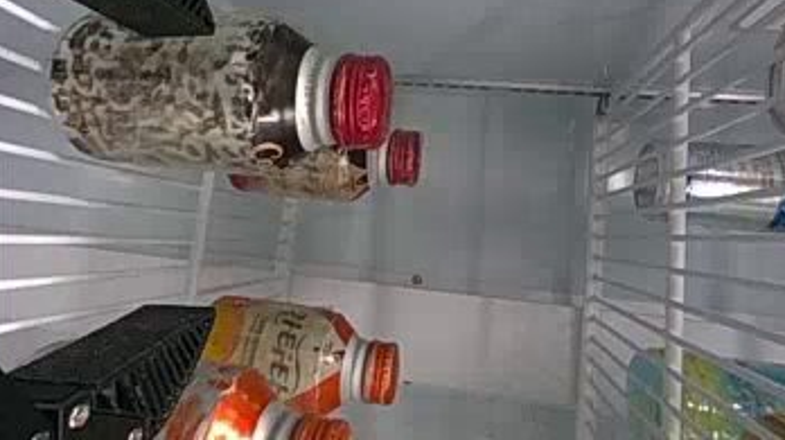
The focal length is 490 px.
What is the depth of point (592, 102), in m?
0.46
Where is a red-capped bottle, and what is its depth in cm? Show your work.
Location: (228, 100)
Edges: (51, 84), (392, 98)
Apparent size = sqrt((392 - 51)^2 + (98 - 84)^2) = 341 px
True size ≈ 13.0 cm
Depth = focal length * true size / apparent size = 490 * 13.0 / 341 = 18.7 cm
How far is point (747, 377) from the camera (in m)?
0.18
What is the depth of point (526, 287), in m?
0.45
